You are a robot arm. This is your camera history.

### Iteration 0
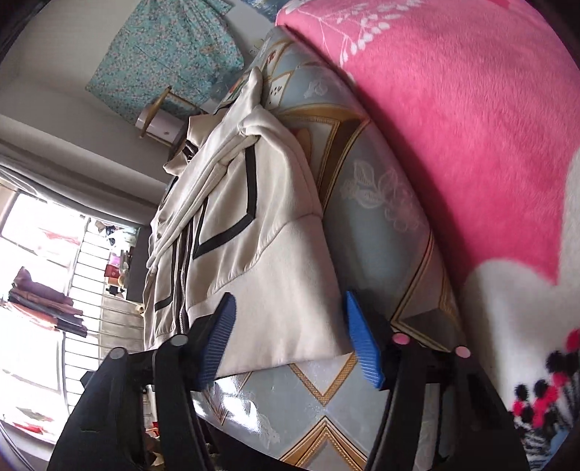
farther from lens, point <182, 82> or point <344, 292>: point <182, 82>
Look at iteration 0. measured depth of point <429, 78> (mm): 91
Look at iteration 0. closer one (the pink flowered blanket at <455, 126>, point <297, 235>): pink flowered blanket at <455, 126>

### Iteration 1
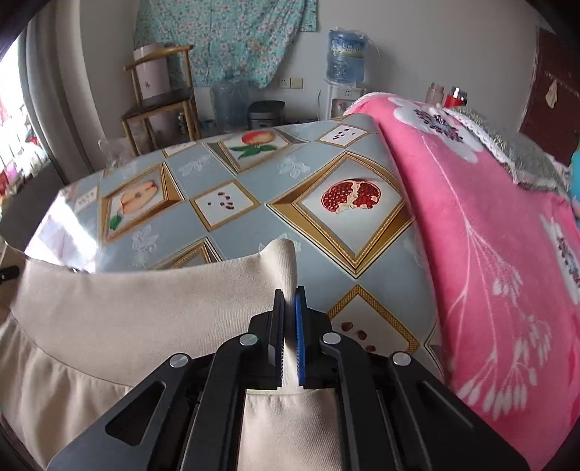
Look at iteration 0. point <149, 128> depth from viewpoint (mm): 1443
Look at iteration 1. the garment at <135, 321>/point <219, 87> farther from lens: point <219, 87>
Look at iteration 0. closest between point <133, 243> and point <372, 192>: point <372, 192>
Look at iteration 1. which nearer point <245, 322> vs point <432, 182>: point <245, 322>
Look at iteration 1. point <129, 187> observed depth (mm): 298
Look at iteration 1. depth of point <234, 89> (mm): 1269
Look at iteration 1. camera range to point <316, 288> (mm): 179
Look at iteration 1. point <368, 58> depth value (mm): 1165
